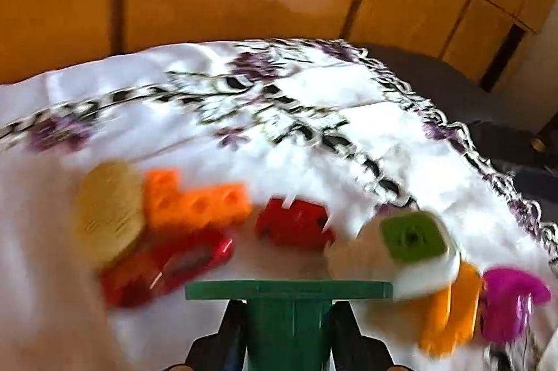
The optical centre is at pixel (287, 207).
Hey, could you tell me where the magenta spool sits relative to the gripper camera? Give me x, y, z in mm, with the axes defined as x right, y down, z forward. Answer: (144, 54, 180)
Write the position of the red car relative to the camera as x, y, z, in mm, using the axes x right, y down, z forward. Answer: (-59, 22, 156)
